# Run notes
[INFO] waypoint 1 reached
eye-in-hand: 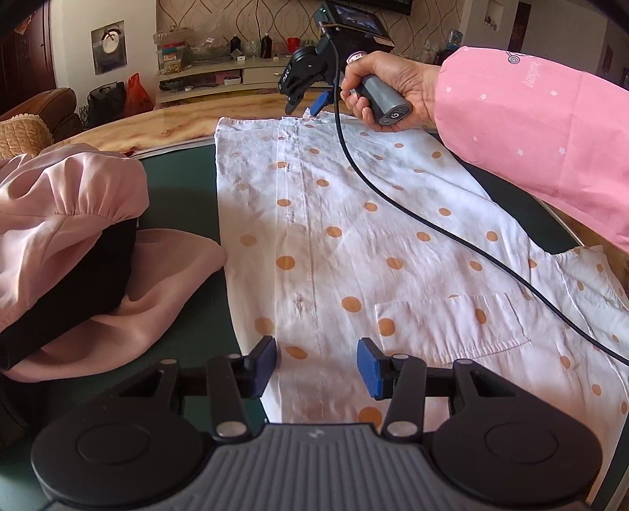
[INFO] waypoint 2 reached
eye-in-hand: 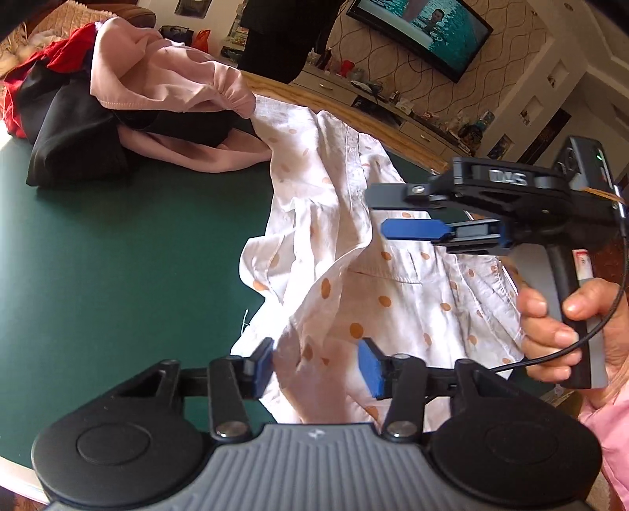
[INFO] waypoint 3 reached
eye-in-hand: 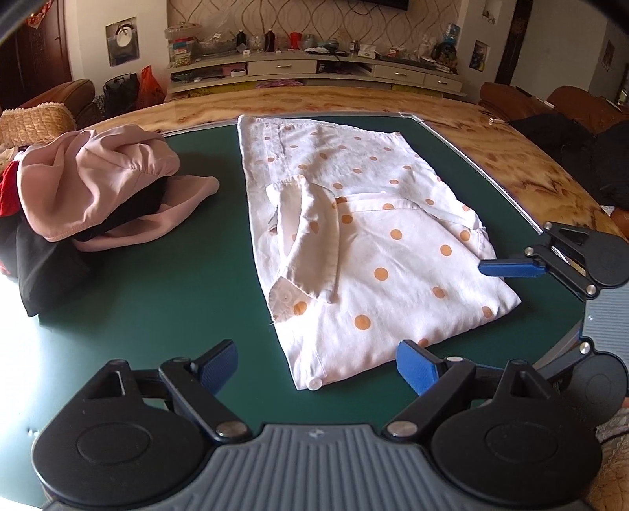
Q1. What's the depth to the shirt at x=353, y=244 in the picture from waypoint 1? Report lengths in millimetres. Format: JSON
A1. {"answer_mm": 233}

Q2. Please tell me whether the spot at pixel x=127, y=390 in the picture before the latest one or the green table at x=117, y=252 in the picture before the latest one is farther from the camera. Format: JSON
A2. {"answer": "green table at x=117, y=252 in the picture before the latest one"}

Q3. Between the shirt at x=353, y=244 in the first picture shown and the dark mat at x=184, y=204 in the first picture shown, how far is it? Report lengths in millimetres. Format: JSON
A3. {"answer_mm": 164}

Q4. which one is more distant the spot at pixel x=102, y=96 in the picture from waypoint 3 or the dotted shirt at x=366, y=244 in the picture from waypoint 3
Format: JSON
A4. {"answer": "spot at pixel x=102, y=96 in the picture from waypoint 3"}

